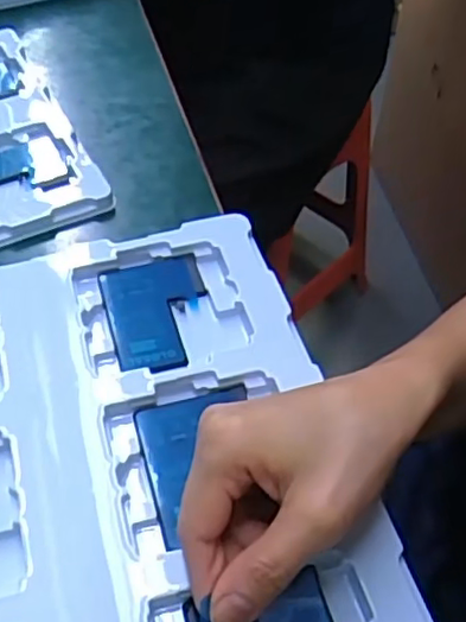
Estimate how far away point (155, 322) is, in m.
0.413
